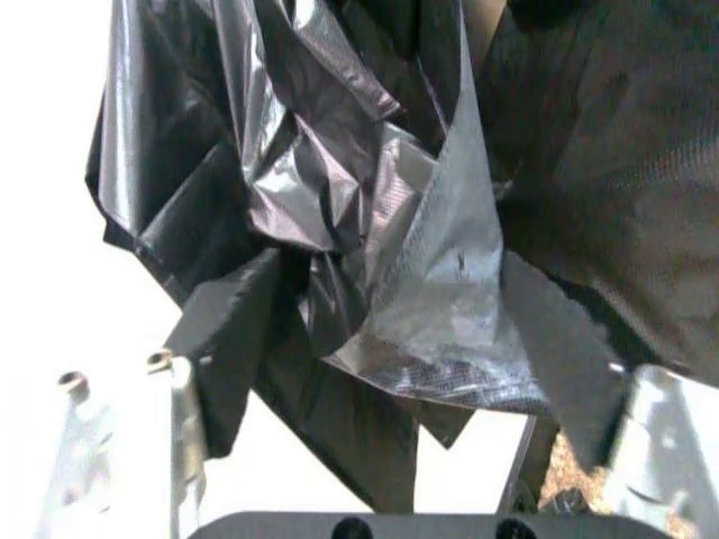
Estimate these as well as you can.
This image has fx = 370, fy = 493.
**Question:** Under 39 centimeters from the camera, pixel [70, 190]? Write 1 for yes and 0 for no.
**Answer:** 1

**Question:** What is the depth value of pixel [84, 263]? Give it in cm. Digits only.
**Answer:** 21.8

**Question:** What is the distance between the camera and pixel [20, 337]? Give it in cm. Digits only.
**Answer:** 19.9

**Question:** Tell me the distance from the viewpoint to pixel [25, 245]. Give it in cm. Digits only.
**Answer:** 20.3

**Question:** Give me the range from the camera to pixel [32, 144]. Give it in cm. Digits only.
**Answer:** 20.8

